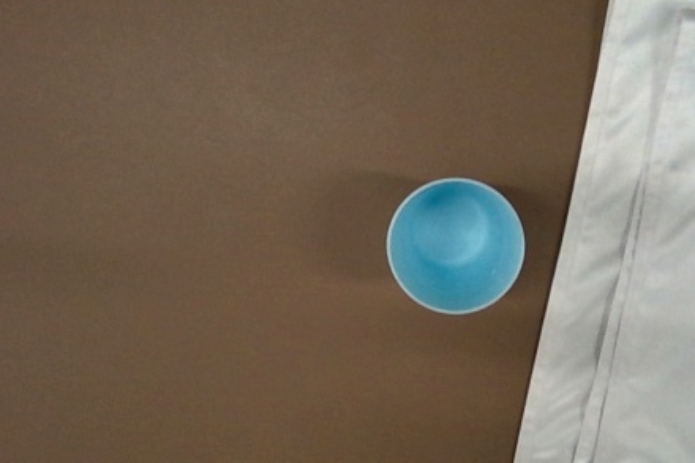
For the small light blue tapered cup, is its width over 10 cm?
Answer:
No.
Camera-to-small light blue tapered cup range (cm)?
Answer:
42.1
